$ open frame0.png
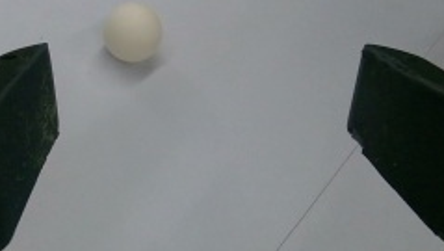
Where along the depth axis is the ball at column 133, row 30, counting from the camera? 25.1 cm
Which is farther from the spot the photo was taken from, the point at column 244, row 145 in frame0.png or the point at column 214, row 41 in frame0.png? the point at column 214, row 41 in frame0.png
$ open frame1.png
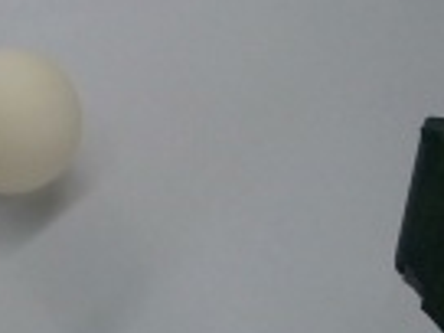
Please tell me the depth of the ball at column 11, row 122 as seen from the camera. 17.7 cm
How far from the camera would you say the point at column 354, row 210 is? 23.9 cm
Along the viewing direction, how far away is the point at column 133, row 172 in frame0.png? 23.4 cm
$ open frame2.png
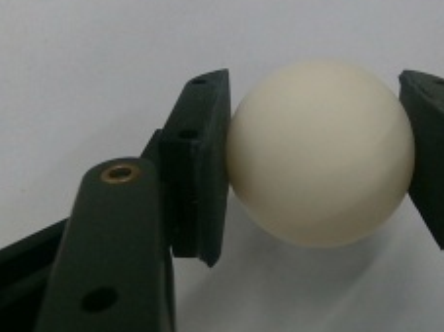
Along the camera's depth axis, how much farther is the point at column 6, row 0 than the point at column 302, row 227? 6.8 cm
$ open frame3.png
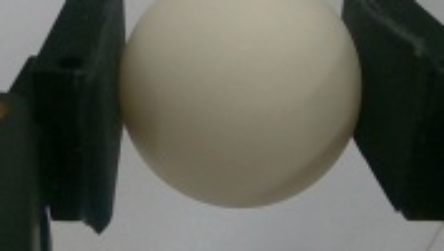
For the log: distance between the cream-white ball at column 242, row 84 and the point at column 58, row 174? 3.3 cm
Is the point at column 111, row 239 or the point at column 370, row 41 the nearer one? the point at column 370, row 41
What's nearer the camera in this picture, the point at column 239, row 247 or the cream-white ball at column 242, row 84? the cream-white ball at column 242, row 84
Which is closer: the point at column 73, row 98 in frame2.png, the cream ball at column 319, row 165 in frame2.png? the cream ball at column 319, row 165 in frame2.png
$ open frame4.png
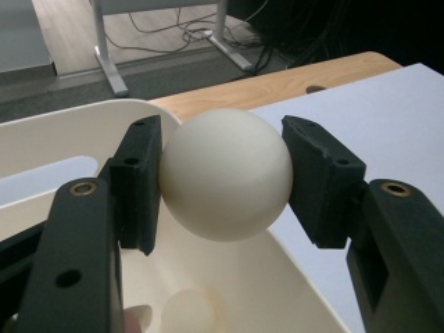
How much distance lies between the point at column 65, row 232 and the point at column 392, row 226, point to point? 6.9 cm
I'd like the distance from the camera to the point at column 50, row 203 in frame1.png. 20.3 cm
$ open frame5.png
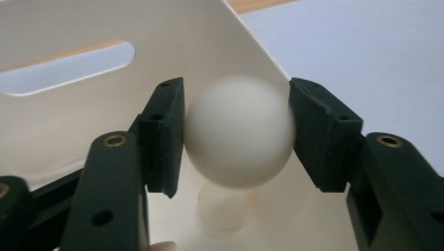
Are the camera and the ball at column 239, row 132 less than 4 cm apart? nope
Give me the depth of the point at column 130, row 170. 6.4 cm
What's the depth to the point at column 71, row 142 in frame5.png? 20.8 cm
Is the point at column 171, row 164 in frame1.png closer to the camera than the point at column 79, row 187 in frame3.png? nope
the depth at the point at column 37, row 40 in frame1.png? 24.0 cm
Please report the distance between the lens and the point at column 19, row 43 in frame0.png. 25.9 cm
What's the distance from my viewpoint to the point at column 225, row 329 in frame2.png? 10.9 cm
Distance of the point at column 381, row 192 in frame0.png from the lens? 27.7 cm
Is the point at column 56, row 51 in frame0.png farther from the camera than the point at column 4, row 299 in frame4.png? yep
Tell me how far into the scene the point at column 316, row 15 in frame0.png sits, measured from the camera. 36.4 cm
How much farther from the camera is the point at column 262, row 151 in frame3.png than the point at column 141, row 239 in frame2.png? 2.8 cm
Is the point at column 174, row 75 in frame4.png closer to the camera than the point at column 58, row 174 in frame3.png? nope
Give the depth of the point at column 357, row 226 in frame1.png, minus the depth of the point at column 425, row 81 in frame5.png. -8.5 cm
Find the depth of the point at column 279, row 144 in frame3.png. 9.3 cm
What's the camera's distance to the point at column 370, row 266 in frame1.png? 22.8 cm
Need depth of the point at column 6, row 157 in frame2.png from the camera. 13.0 cm
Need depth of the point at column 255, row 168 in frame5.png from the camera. 9.4 cm
